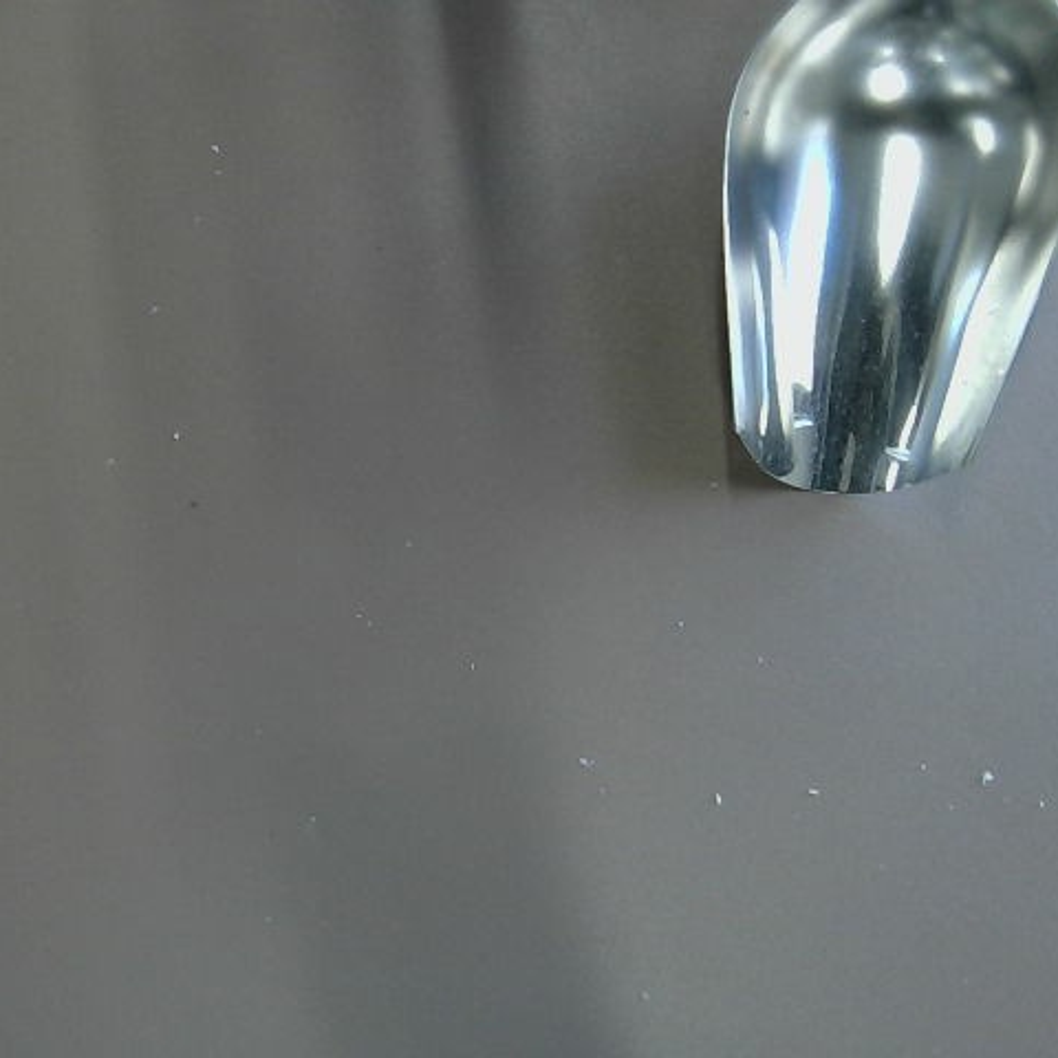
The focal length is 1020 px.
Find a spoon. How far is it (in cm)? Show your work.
Pixel: (911, 133)
Edges: (726, 246), (1054, 246)
Apparent size = 1054 - 726 = 328 px
Actual size: about 8.9 cm
Depth = focal length * actual size / apparent size = 1020 * 8.9 / 328 = 27.7 cm
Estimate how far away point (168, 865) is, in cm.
33.3
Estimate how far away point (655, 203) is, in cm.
32.1
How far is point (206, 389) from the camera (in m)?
0.334
